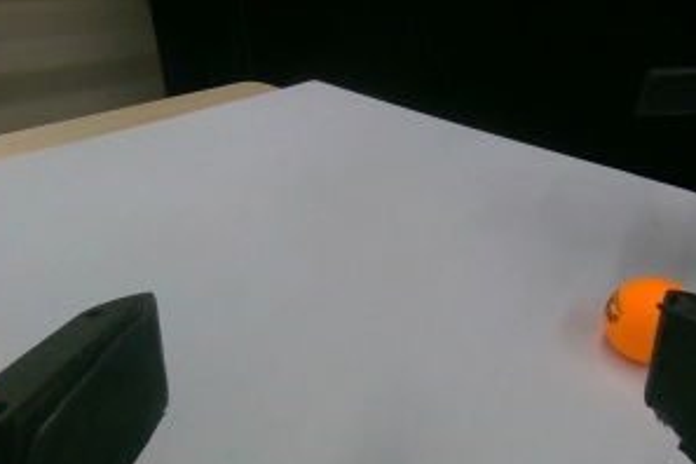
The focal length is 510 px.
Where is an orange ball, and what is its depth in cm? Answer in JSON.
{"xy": [631, 319], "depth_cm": 22.7}
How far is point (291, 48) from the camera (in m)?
1.165
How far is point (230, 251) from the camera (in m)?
0.290
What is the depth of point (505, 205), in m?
0.369
